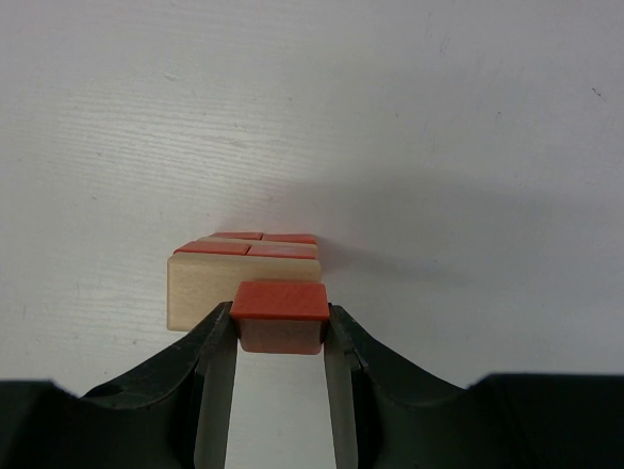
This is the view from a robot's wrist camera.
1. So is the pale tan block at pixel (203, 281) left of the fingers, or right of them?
left
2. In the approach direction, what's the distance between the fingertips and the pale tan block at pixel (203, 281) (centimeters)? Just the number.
1.4
